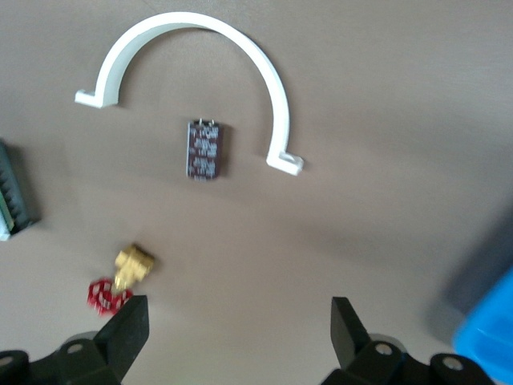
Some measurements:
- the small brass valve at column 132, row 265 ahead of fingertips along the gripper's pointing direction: 158 mm.
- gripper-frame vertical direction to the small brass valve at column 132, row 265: Down.
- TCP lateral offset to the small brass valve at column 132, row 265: 122 mm to the left.
